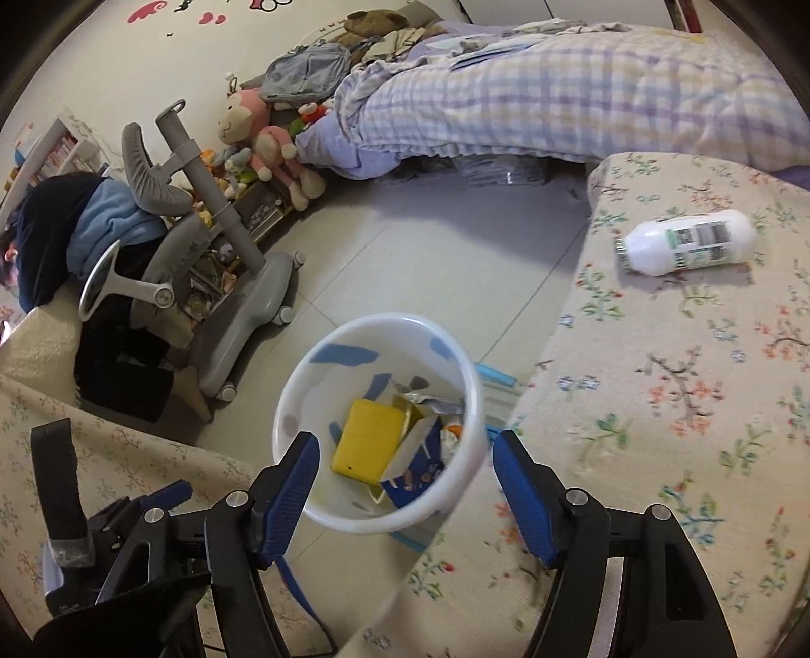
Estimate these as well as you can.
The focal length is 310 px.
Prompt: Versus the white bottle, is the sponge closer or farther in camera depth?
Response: farther

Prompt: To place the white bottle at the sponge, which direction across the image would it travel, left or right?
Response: left

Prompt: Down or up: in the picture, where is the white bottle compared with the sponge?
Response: up

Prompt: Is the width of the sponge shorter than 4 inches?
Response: yes

